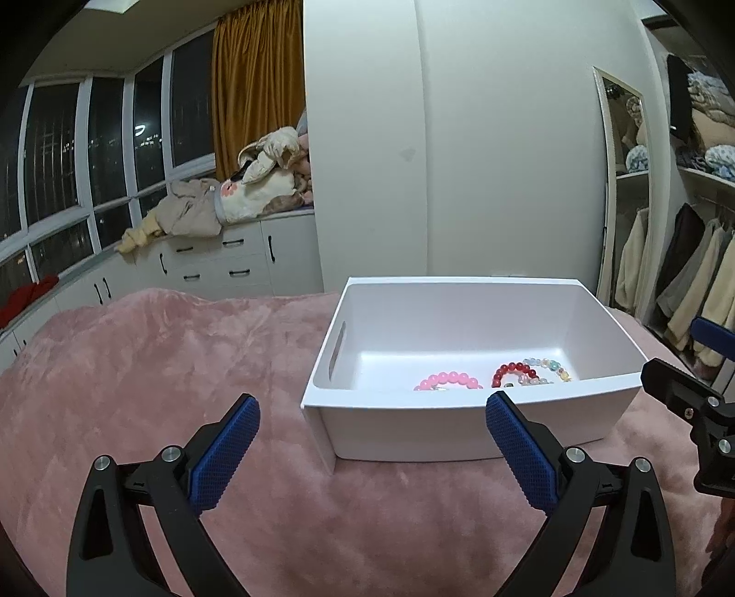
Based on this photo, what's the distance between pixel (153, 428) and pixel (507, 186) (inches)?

About 46.8 in

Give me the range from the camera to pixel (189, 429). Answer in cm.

About 24.4 cm

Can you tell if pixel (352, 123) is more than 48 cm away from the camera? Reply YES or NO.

YES

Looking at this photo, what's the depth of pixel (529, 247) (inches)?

About 39.9 in

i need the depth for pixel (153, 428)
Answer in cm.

About 23.0 cm

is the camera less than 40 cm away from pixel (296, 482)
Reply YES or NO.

YES

